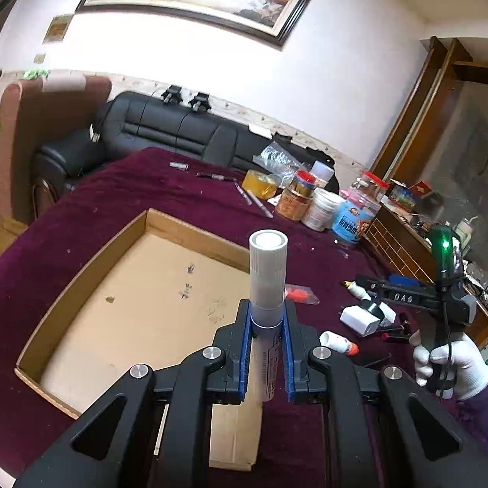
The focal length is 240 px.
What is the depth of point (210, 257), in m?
0.367
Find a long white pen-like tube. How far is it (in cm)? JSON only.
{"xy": [267, 245], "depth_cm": 8.8}
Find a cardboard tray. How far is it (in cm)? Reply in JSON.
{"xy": [152, 299], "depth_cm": 25.5}
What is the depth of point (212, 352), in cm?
7.8
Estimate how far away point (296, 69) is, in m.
1.398
